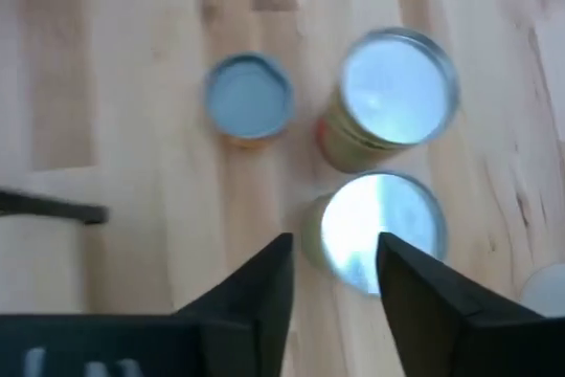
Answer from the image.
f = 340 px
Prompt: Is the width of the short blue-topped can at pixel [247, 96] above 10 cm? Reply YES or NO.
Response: NO

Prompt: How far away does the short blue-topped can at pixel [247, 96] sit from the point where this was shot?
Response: About 247 mm.

